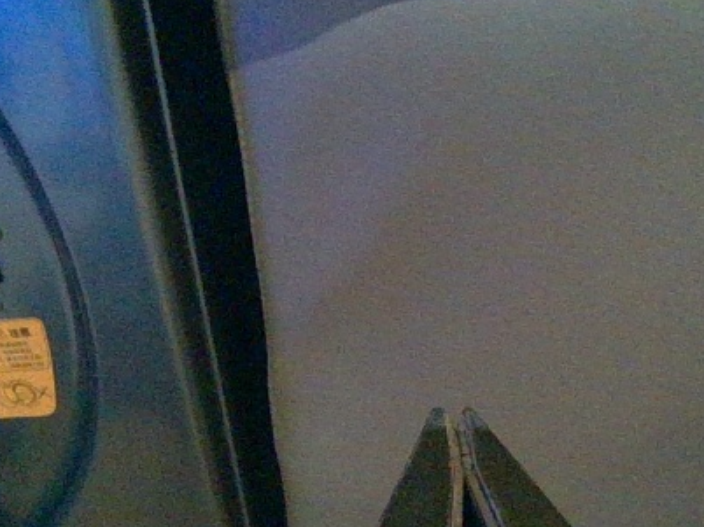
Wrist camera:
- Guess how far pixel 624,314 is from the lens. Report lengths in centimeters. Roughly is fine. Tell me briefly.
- Relative to the camera, pixel 624,314 sits at a depth of 30 cm.
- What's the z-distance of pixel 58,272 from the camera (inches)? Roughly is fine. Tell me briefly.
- Pixel 58,272 appears at a camera distance of 12 in.
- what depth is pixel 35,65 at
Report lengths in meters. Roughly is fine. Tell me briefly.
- Pixel 35,65 sits 0.25 m from the camera.
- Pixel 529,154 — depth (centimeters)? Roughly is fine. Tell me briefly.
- Measured from the camera, pixel 529,154 is 27 cm away.
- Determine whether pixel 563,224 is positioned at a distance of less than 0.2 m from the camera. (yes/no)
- no
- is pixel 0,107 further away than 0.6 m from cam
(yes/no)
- no
